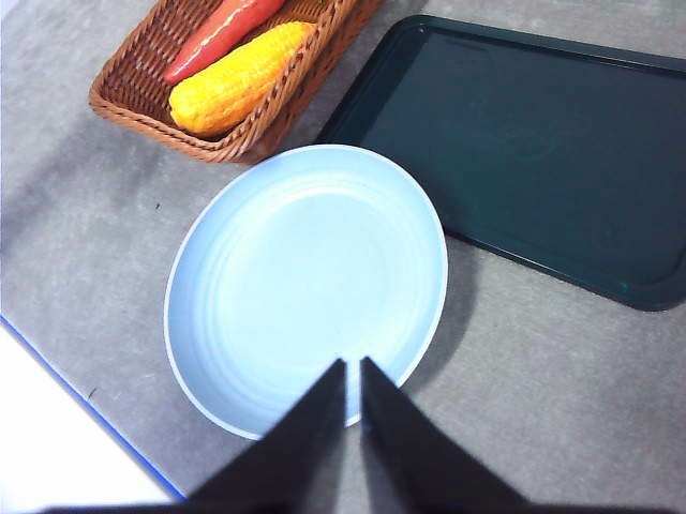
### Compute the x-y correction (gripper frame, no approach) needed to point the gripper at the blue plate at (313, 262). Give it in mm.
Move the gripper 27 mm left and 55 mm down.

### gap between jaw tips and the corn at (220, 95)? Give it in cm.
29.6 cm, roughly.

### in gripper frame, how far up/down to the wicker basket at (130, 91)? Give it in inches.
Move the gripper 2.1 in up.

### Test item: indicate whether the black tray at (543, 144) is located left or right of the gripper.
Right for the black tray at (543, 144).

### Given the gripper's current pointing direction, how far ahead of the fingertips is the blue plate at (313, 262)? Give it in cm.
20.9 cm ahead.

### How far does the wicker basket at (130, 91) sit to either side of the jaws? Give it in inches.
About 7.6 in left.

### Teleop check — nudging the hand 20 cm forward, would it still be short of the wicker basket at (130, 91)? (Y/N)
Y

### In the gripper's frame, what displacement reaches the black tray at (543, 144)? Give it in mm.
In the end effector's own frame, reaching the black tray at (543, 144) takes a move of 123 mm right, 26 mm up and 211 mm forward.

